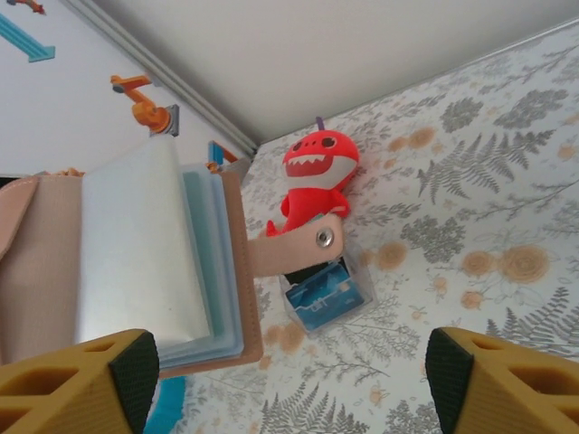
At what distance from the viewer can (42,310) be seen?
147 mm

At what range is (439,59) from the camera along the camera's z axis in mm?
615

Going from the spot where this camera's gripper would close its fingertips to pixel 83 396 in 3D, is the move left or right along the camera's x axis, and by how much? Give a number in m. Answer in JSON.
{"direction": "left", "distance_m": 0.038}

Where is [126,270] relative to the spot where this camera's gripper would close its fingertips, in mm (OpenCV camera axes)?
(-68, -12, 52)

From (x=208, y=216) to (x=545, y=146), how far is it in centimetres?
38.7

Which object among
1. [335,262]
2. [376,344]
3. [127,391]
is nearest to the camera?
[127,391]

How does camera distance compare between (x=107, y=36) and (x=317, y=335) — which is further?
(x=107, y=36)

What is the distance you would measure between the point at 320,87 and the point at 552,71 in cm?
44.3

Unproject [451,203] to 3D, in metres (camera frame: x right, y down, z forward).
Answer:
(0.193, -0.015, 0.424)

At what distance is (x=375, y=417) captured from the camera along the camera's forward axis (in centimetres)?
35.0

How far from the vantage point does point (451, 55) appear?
60.2cm

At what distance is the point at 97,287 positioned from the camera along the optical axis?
14.8 centimetres

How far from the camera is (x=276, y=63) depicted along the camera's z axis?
2.509 feet

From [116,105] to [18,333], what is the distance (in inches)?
30.21

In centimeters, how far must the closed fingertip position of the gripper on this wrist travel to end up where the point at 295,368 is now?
39.6

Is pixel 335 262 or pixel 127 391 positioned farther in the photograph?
pixel 335 262

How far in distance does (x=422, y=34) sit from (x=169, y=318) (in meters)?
0.629

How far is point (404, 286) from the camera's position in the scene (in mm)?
409

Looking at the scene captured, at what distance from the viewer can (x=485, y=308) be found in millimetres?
334

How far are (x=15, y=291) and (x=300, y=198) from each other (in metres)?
0.422

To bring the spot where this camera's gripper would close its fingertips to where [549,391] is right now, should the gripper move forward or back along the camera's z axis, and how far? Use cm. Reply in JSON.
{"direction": "back", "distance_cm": 2.3}

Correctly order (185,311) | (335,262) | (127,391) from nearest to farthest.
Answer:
(127,391), (185,311), (335,262)

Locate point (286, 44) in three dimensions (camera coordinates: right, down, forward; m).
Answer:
(-0.008, -0.344, 0.712)

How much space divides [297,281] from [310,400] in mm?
142

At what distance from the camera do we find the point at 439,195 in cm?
44.4

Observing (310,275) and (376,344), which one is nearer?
(376,344)

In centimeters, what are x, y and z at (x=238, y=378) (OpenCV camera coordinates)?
(-7.6, 23.6, 51.7)
